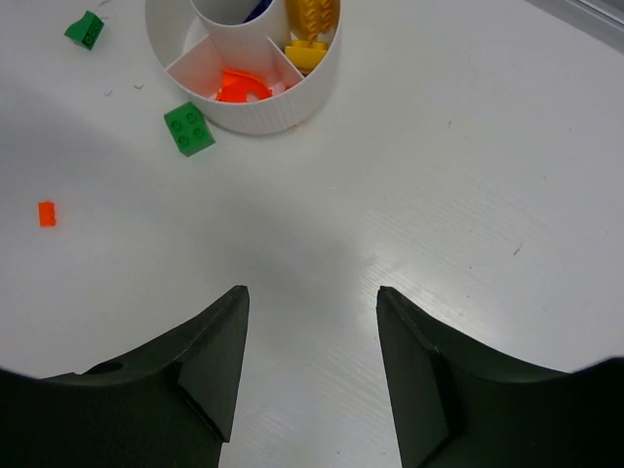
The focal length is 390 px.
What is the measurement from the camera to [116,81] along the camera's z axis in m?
0.378

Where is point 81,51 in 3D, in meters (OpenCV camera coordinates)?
(-0.240, -0.189, 0.382)

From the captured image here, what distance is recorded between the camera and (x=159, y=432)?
6.4cm

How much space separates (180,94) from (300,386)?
303 millimetres

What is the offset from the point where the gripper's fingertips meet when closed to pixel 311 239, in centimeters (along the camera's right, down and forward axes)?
(-0.5, -2.1, 21.0)

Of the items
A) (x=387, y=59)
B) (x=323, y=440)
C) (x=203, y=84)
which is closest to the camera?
(x=203, y=84)

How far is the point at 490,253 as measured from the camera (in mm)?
352

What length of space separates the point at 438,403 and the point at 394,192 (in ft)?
0.972

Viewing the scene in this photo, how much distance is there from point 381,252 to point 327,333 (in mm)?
91

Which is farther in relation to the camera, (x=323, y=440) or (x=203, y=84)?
(x=323, y=440)

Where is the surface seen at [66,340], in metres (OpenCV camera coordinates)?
(-0.241, 0.097, 0.362)

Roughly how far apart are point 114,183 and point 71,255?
0.081 m

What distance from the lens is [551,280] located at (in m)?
0.348

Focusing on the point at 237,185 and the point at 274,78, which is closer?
the point at 274,78

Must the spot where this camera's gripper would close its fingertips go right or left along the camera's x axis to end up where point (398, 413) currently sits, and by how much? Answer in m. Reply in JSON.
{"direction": "right", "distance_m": 0.027}

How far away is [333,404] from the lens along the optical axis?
0.348 metres

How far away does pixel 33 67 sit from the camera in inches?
15.08

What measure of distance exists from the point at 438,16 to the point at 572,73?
13.9 cm

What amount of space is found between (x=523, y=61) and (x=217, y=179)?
31.3cm

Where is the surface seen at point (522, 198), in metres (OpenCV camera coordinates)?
(0.188, -0.038, 0.354)

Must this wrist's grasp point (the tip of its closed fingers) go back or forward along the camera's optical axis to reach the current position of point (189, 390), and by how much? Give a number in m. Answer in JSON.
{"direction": "back", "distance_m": 0.070}

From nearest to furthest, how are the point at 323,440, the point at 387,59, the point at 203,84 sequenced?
the point at 203,84
the point at 323,440
the point at 387,59

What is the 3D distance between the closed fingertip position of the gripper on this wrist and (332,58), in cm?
21.6

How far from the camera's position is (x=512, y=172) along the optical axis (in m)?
0.356

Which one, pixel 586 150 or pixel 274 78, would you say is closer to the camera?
pixel 274 78

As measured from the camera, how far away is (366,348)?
35.0 centimetres

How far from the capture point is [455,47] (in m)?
0.367
